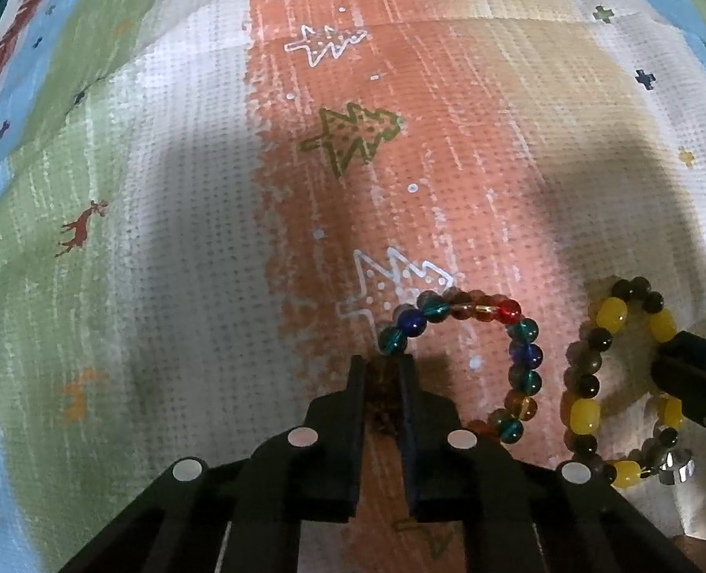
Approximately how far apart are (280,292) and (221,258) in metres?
0.028

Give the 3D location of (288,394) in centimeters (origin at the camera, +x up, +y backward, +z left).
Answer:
(-3.7, -12.2, 2.2)

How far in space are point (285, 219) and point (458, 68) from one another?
4.30 inches

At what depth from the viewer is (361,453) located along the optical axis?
0.079 metres

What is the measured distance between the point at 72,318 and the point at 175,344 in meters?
0.061

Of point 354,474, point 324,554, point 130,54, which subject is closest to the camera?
point 354,474

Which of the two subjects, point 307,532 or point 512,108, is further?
point 512,108

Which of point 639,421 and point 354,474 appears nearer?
point 354,474

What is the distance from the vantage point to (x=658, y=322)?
0.115m

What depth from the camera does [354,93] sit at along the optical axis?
0.149 metres

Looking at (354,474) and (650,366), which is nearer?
(354,474)

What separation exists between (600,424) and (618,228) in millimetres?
83

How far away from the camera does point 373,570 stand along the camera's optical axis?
106 mm

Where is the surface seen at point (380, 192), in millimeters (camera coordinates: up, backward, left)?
(35, -136, -10)

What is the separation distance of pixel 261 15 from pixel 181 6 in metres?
0.072

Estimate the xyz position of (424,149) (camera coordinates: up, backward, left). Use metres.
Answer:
(0.055, -0.139, -0.028)

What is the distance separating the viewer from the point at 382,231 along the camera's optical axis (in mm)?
133

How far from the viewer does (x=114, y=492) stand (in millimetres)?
112

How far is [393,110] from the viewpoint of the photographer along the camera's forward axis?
14.5 centimetres

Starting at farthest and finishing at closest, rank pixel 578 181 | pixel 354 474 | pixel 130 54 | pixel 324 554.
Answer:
pixel 130 54 > pixel 578 181 > pixel 324 554 > pixel 354 474

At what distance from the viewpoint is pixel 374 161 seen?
0.458ft

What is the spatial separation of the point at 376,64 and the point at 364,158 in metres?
0.056

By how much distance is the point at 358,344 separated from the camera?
0.409 ft
